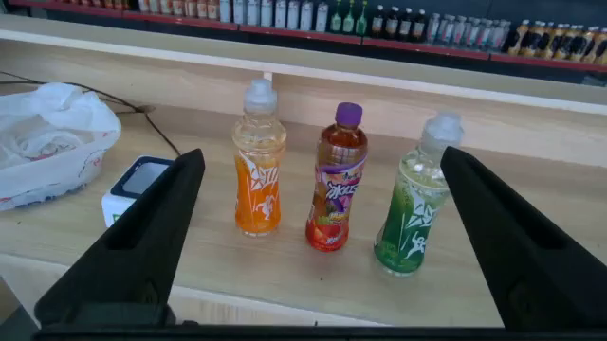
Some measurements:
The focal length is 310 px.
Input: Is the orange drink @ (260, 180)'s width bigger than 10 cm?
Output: No.
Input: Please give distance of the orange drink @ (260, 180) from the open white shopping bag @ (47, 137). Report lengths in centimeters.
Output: I get 48.5 cm.
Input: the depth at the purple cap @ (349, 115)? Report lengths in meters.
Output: About 0.275 m from the camera.
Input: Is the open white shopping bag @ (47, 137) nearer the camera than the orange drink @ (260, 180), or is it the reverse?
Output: The orange drink is nearer.
